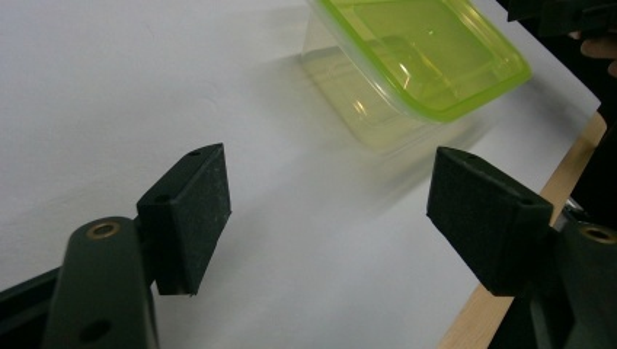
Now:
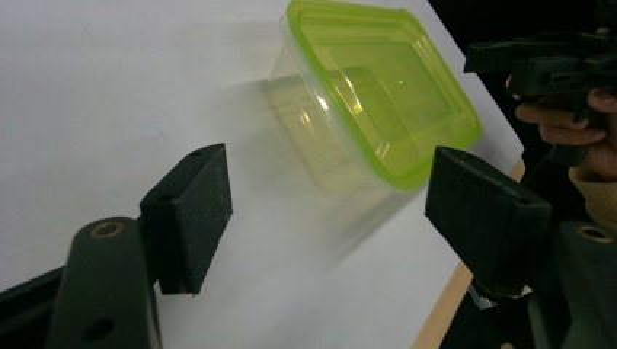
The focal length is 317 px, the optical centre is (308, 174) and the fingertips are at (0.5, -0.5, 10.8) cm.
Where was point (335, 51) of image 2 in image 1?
[360, 12]
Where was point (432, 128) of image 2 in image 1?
[472, 74]
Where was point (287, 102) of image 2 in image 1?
[323, 70]
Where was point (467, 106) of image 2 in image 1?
[510, 50]
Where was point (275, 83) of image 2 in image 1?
[309, 55]
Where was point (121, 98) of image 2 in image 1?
[178, 76]
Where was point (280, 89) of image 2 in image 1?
[314, 60]
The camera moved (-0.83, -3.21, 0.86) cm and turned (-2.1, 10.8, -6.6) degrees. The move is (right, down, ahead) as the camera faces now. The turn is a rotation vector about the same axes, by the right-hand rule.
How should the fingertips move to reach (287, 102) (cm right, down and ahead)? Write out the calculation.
In image 1: (323, 70)
Lens distortion: small
With the camera's turn undone = (323, 70) rotated by (2.1, -10.8, 6.6) degrees = (276, 55)
Shift in y = 55 - 102 = -47 px
Pixels from centre = 55 - 174 = -119 px
Depth = (focal length · move down - pixels from centre · move ahead) / shift = (317 · (-3.21) - (-119) · 0.86) / (-47) = (-1017.57 - (-102.34)) / (-47) = -915.23 / (-47) = 19.5 cm
Right of the camera = (x - centre x) · depth / focal length = (287 - 308) · 19.5 / 317 = -1.3 cm
Down from the camera = (y - centre y) · depth / focal length = (102 - 174) · 19.5 / 317 = -4.4 cm
From the fingertips = (right, down, depth) - fingertips = (-1.3, -4.4, 19.5) - (0.5, -0.5, 10.8) = (-1.8, -3.9, 8.7) cm
Between the fingers? no
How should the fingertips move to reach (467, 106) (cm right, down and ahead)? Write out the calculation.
In image 1: (510, 50)
Lens distortion: small
With the camera's turn undone = (510, 50) rotated by (2.1, -10.8, 6.6) degrees = (448, 68)
Shift in y = 68 - 106 = -38 px
Pixels from centre = 68 - 174 = -106 px
Depth = (focal length · move down - pixels from centre · move ahead) / shift = (317 · (-3.21) - (-106) · 0.86) / (-38) = (-1017.57 - (-91.16)) / (-38) = -926.41 / (-38) = 24.4 cm
Right of the camera = (x - centre x) · depth / focal length = (467 - 308) · 24.4 / 317 = 12.2 cm
Down from the camera = (y - centre y) · depth / focal length = (106 - 174) · 24.4 / 317 = -5.2 cm
From the fingertips = (right, down, depth) - fingertips = (12.2, -5.2, 24.4) - (0.5, -0.5, 10.8) = (11.7, -4.7, 13.6) cm
Between the fingers? no
